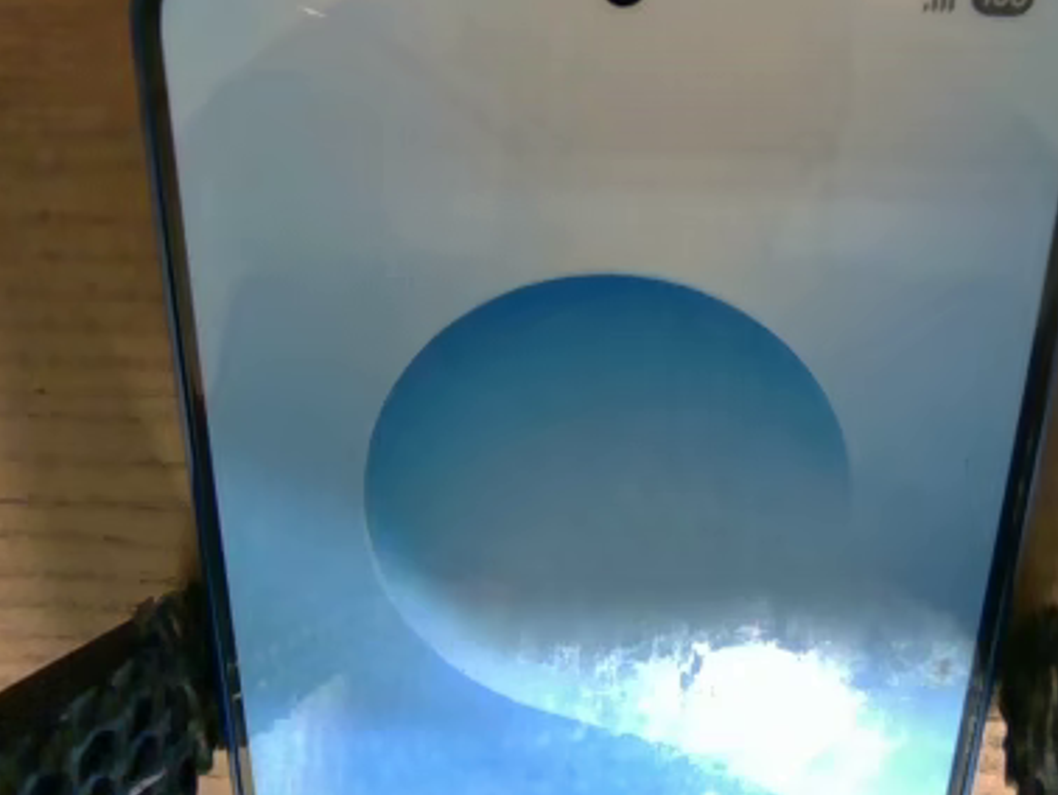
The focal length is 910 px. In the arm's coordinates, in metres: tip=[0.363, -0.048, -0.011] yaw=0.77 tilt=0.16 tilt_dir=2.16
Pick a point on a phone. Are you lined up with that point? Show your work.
Phone: pixel (619, 172)
Spot straight below the gripper: (608, 661)
Gap right in the image ≈ 0.001 m
Gap up in the image ≈ 0.051 m
Image right, in the arm's axes = (cos(yaw), sin(yaw)) = (cos(0.77), sin(0.77)) = (0.718, 0.696)
Image up, in the arm's axes = (-sin(yaw), cos(yaw)) = (-0.696, 0.718)
Move = gap right × image right + gap up × image up = 0.001 × (0.718, 0.696) + 0.051 × (-0.696, 0.718) = (-0.035, 0.037) m
New position = tip + move = (0.363, -0.048) + (-0.035, 0.037) = (0.328, -0.011) m
Distance to move = √((-0.035)² + 0.037²) = 0.051 m
Lined up (within 0.02 m)? 0.051 ≥ 0.02, so no
